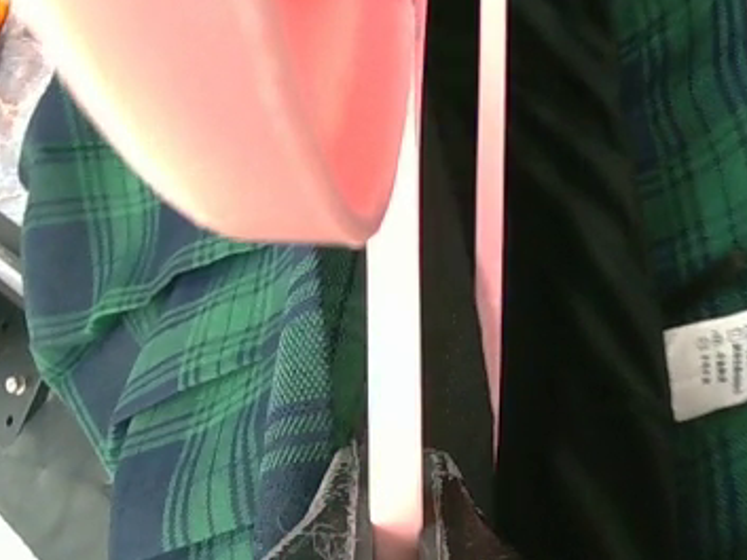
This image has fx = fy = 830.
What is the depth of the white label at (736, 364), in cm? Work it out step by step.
True size: about 2.4 cm
Edges: (723, 318), (746, 399)
Size in the image = sqrt((746 - 723)^2 + (399 - 318)^2) = 84 px
Distance = focal length * true size / size in the image = 830 * 2.4 / 84 = 23.7 cm
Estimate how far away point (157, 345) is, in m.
0.270
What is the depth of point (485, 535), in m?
0.099
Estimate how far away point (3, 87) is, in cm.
52.9
